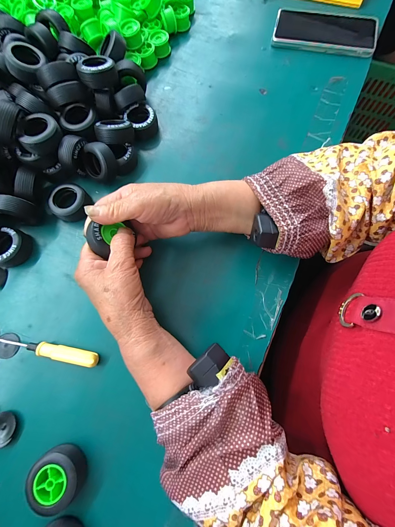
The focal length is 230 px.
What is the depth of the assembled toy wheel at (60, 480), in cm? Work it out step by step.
Opposite edges: (79, 447), (32, 510)
True size: about 7.7 cm
Apparent size = sqrt((79 - 32)^2 + (510 - 447)^2) = 79 px
Depth = focal length * true size / apparent size = 230 * 7.7 / 79 = 22.4 cm
